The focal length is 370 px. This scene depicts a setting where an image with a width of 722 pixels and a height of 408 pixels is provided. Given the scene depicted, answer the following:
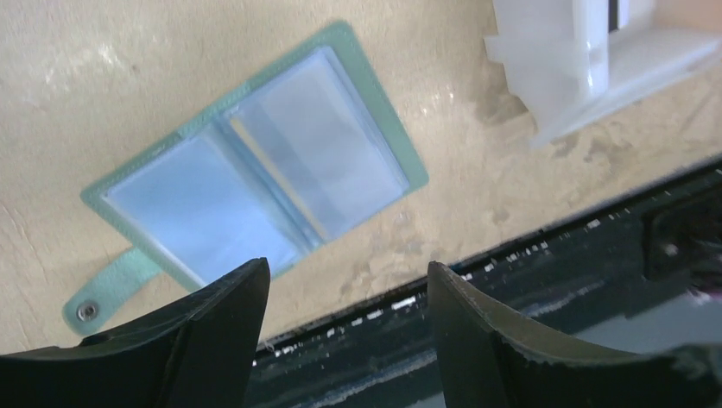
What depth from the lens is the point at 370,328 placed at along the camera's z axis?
275 mm

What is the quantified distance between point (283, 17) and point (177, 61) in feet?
0.18

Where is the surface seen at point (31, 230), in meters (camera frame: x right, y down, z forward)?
(-0.172, 0.014, 0.194)

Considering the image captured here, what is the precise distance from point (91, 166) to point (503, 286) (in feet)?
0.92

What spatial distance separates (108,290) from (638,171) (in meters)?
0.37

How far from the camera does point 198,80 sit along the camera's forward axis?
0.18 metres

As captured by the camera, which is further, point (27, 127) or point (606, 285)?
point (606, 285)

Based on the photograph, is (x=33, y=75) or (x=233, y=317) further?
(x=33, y=75)

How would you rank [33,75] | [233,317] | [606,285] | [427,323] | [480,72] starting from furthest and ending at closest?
1. [606,285]
2. [427,323]
3. [480,72]
4. [33,75]
5. [233,317]

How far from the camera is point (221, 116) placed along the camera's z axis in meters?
0.19

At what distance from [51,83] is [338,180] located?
0.467ft

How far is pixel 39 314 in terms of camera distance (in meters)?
0.21

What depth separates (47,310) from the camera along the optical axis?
0.704 feet

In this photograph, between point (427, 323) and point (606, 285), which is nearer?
point (427, 323)

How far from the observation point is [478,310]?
0.304 feet

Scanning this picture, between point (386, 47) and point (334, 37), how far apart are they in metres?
0.03

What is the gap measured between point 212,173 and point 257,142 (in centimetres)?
2.9

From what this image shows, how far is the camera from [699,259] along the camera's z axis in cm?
31.9

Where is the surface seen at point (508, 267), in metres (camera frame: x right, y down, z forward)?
(0.113, 0.049, 0.281)

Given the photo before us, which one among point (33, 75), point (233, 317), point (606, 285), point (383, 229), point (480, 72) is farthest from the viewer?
point (606, 285)

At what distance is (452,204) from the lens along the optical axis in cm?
24.8

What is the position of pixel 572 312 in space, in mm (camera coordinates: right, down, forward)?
(183, 94, 316)

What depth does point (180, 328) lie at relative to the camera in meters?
0.08
